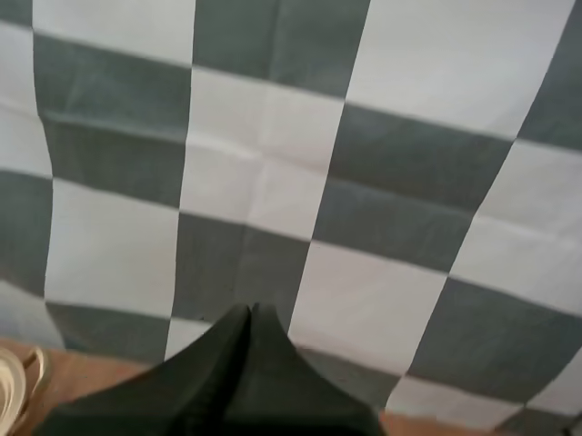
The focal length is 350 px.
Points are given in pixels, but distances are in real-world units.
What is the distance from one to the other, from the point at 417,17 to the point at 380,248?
226 millimetres

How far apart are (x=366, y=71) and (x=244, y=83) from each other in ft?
0.387

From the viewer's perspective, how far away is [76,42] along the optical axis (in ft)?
1.131

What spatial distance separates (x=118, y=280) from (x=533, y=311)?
491 millimetres

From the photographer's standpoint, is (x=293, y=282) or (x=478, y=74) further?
(x=293, y=282)

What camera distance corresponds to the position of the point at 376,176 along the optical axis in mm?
361

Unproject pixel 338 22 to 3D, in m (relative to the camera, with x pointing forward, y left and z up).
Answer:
(0.312, -0.041, 0.178)

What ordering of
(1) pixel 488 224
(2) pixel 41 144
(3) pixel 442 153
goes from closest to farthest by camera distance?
(3) pixel 442 153 < (1) pixel 488 224 < (2) pixel 41 144

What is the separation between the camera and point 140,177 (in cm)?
39.6

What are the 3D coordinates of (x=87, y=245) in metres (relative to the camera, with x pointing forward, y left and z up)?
(0.432, 0.254, -0.030)

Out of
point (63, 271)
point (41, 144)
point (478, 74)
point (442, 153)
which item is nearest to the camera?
point (478, 74)

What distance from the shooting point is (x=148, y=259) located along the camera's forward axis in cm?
43.6

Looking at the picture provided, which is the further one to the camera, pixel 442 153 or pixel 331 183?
pixel 331 183

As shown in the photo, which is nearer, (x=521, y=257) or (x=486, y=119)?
(x=486, y=119)

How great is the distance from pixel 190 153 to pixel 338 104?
166mm

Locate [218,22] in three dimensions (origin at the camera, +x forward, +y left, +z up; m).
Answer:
(0.326, 0.069, 0.187)

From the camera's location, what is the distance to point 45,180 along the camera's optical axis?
40.7 centimetres

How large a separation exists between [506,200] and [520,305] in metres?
0.127

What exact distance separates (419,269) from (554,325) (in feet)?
0.519

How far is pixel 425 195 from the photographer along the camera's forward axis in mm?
359

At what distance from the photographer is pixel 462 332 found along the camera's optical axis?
0.412 metres

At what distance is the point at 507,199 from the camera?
0.343 m

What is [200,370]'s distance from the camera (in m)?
0.069
